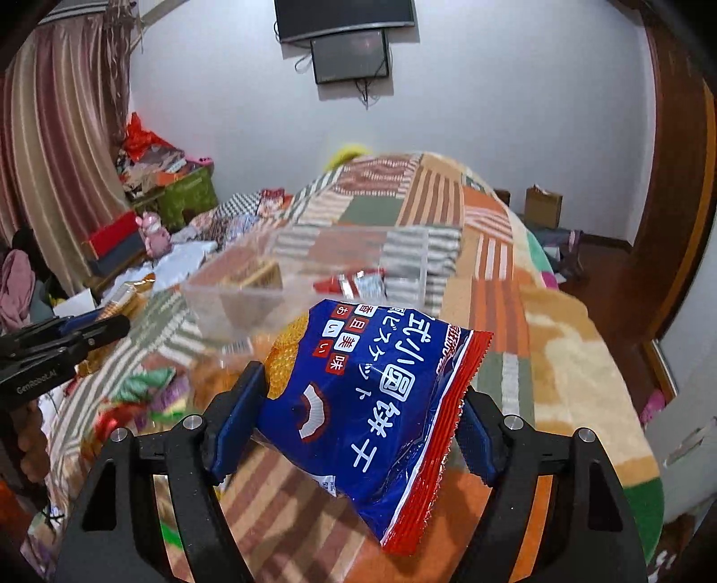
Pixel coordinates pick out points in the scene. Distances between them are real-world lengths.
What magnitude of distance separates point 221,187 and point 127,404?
188.3 cm

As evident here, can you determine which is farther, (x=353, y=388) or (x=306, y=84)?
(x=306, y=84)

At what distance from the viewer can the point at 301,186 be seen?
1.645 m

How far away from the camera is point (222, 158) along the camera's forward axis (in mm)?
1571

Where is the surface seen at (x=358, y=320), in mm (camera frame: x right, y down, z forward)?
(3, 8, 101)

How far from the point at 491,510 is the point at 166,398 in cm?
26.1

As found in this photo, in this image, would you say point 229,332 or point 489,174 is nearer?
point 229,332

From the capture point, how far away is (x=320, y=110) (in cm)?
131.5

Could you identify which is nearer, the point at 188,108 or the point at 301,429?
the point at 301,429

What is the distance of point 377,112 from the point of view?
50.44 inches

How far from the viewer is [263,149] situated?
150.9 centimetres

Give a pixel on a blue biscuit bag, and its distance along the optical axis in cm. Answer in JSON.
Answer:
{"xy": [367, 404], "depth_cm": 8.0}

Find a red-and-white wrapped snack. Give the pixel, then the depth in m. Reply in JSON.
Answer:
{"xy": [355, 283], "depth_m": 0.315}

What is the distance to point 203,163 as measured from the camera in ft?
5.040

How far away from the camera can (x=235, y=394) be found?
8.4cm

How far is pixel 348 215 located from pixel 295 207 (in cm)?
12.6

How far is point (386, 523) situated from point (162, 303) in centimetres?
46.5

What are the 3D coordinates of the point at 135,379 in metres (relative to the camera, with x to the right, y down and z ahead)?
(-0.229, 0.088, 0.220)

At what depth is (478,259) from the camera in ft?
1.343
